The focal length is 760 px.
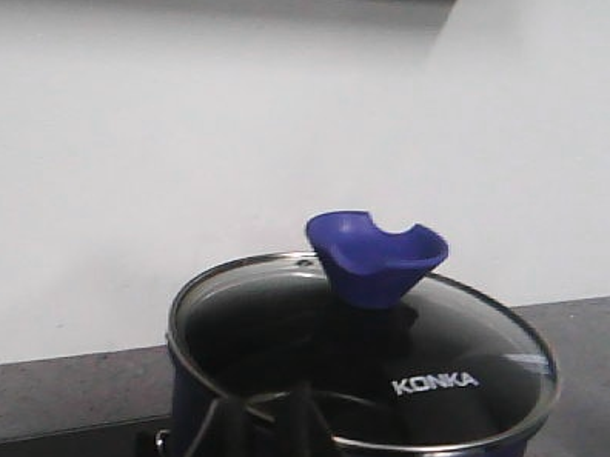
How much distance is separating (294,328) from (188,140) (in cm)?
25.4

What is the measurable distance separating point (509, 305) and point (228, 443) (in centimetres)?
67.9

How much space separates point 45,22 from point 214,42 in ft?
0.373

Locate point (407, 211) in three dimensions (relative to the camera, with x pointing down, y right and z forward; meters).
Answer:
(-0.014, 0.087, 0.649)

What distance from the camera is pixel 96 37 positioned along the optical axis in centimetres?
49.1

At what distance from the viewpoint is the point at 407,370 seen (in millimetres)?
293

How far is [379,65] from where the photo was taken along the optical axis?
1.938 ft

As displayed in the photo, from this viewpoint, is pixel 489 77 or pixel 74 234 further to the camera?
pixel 489 77

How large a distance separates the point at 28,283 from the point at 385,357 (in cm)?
32.1

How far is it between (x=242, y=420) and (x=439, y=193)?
1.874 feet

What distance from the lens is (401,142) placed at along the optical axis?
2.042 feet

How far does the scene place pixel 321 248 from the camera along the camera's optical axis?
307 millimetres

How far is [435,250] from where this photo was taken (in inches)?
12.44

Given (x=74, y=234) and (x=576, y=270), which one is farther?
(x=576, y=270)

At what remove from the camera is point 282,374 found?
293 mm

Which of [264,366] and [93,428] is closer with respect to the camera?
[264,366]

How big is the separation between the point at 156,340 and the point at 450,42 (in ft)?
1.084

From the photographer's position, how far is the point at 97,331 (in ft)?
1.848

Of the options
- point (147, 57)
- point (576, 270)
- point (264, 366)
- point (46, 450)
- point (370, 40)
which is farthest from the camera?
point (576, 270)

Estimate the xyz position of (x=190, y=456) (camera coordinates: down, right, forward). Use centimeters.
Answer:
(2.6, -1.3, 8.7)

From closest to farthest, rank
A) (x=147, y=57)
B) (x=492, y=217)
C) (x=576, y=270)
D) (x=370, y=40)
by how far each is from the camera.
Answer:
(x=147, y=57) < (x=370, y=40) < (x=492, y=217) < (x=576, y=270)

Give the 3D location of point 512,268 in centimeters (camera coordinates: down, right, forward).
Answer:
(3.8, 19.3, 72.2)

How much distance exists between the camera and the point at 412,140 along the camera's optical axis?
62.6cm
